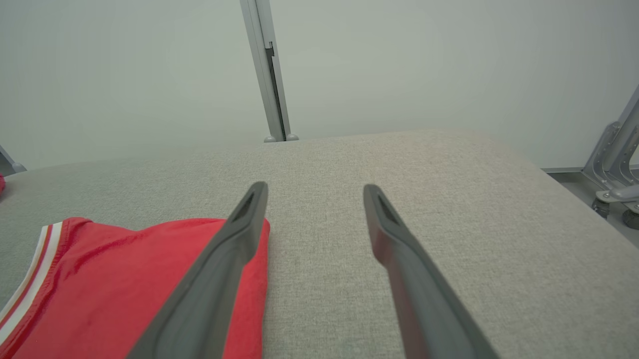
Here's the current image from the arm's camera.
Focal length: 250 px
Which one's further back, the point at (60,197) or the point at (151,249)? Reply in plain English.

Between the point at (151,249) and the point at (60,197), the one that lies farther from the camera is the point at (60,197).

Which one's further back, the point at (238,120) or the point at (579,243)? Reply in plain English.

Between the point at (579,243) and the point at (238,120), the one that lies farther from the camera is the point at (238,120).

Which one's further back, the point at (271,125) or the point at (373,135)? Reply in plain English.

Between the point at (373,135) and the point at (271,125), the one that lies farther from the camera is the point at (271,125).

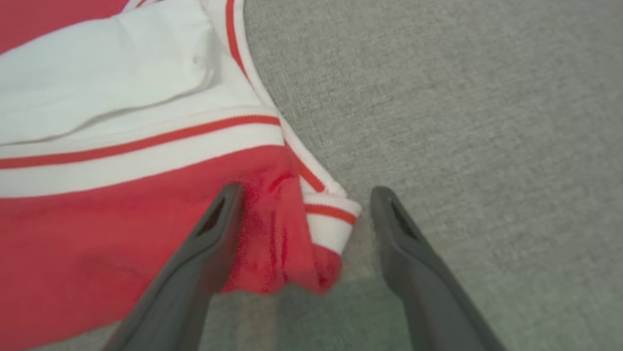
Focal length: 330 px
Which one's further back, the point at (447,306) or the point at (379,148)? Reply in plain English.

Between the point at (379,148) and the point at (447,306), the one that lies farther from the camera is the point at (379,148).

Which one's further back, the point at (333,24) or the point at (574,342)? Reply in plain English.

Between the point at (574,342) and the point at (333,24), the one that lies farther from the camera is the point at (333,24).

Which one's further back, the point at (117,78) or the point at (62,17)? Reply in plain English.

Between the point at (62,17) and the point at (117,78), the one that lies farther from the camera is the point at (62,17).

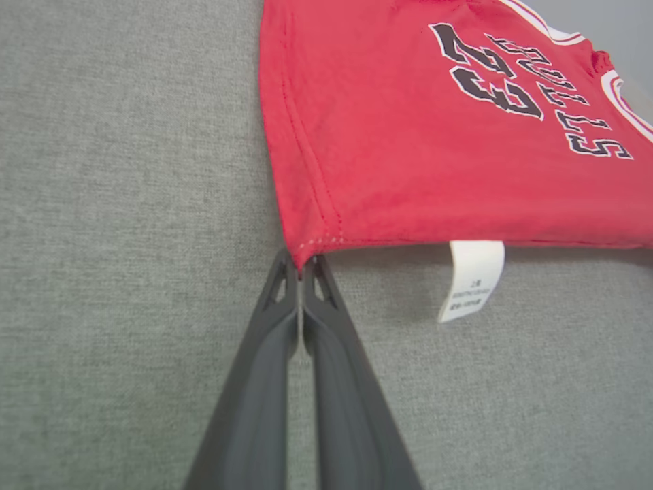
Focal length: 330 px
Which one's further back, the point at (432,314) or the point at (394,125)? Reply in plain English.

Between the point at (394,125) and the point at (432,314), the one that lies farther from the camera is the point at (394,125).

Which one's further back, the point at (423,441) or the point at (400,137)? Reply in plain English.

Between the point at (400,137) and the point at (423,441), the one that lies farther from the camera is the point at (400,137).

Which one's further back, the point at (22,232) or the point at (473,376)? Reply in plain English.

Between the point at (473,376) and the point at (22,232), the one that lies farther from the camera is the point at (473,376).

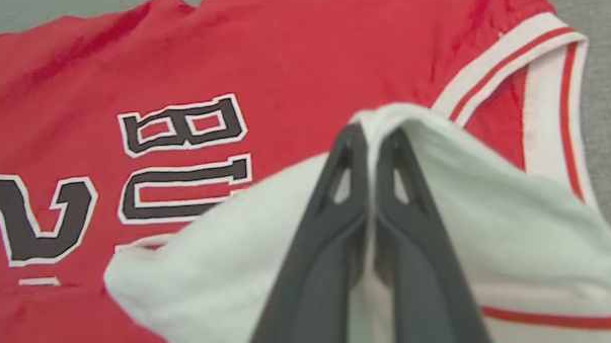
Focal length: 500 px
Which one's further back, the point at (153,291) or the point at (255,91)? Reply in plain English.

Between the point at (255,91) and the point at (153,291), the one that lies farther from the camera is the point at (255,91).

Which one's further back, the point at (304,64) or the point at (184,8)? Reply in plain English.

Between the point at (184,8) and the point at (304,64), the one that lies farther from the camera is the point at (184,8).

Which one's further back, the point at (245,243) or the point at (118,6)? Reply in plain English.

Between the point at (118,6) and the point at (245,243), the one that lies farther from the camera is the point at (118,6).

